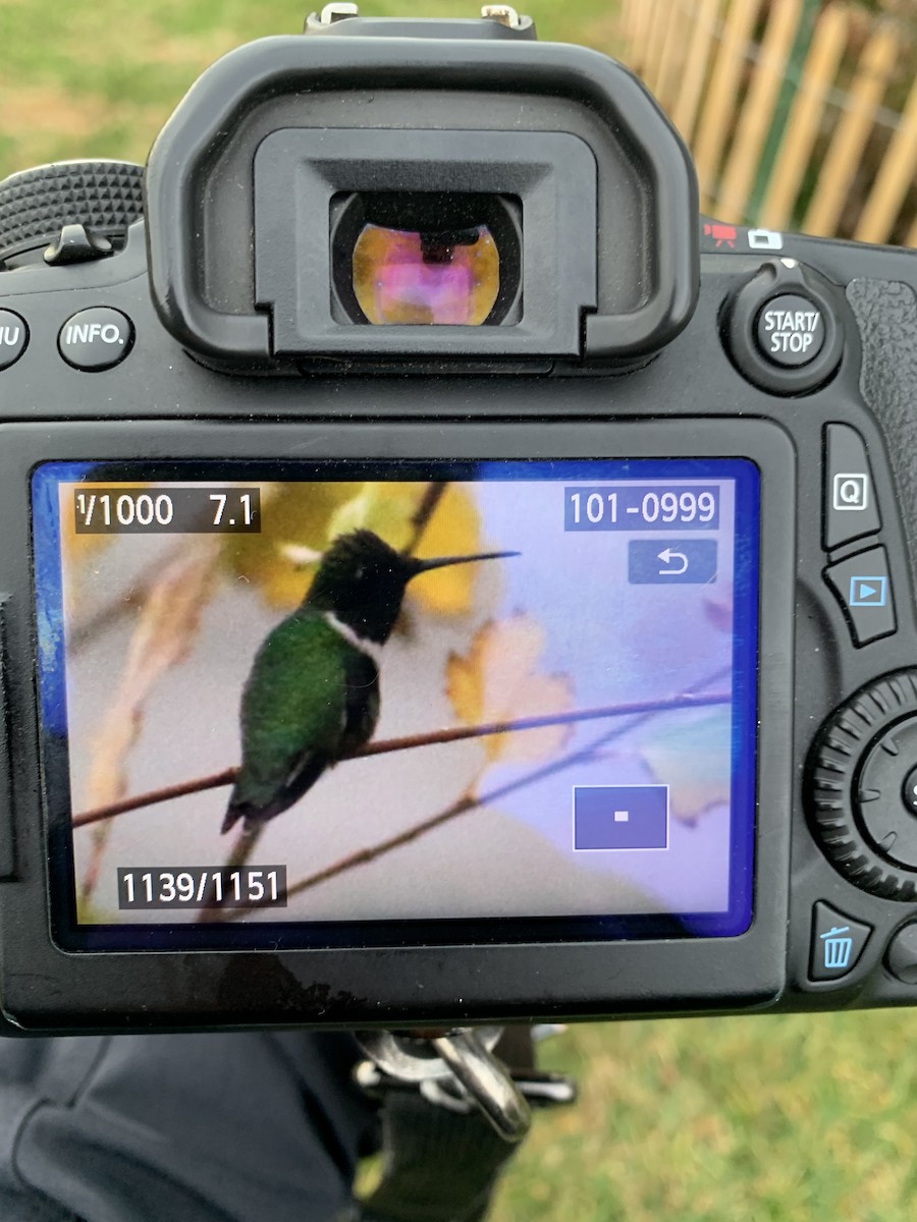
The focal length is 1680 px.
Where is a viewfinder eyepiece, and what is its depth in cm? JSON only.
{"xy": [427, 258], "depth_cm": 15.6}
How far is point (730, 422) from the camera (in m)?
0.161
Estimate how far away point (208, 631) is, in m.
0.159
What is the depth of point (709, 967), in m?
0.165
